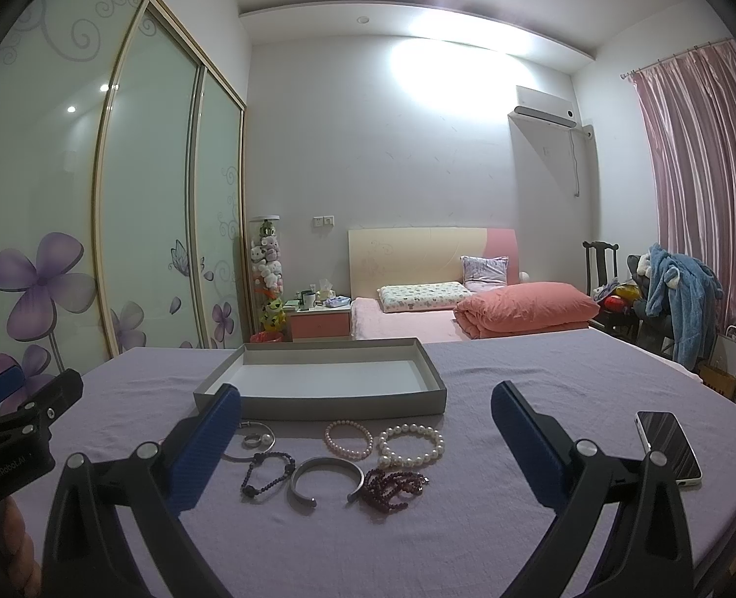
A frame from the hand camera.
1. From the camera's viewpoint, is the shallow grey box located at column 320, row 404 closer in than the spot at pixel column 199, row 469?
Nope.
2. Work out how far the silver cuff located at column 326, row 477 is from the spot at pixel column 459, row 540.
133 mm.
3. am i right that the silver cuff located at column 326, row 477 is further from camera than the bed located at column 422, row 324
Nope.
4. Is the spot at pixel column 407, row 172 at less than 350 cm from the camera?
Yep.
